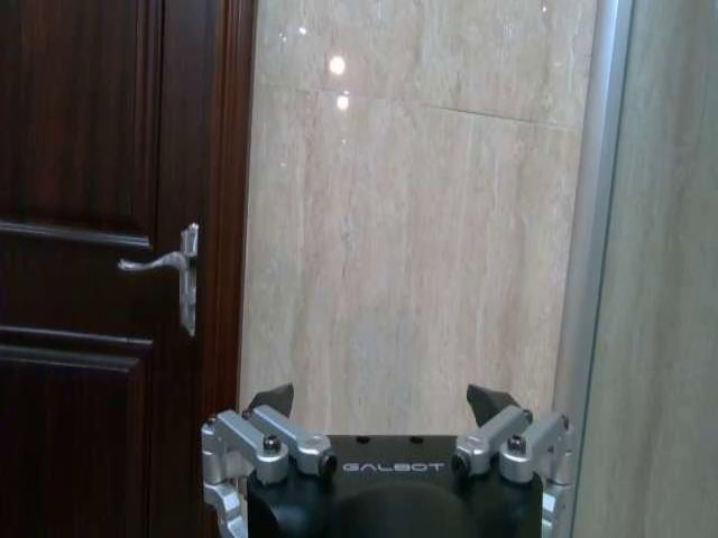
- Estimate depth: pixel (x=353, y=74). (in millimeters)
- About 552 mm
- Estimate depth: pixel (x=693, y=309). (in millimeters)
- About 582 mm
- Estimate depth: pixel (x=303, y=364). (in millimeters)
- About 580 mm
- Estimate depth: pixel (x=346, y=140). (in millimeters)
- About 558 mm
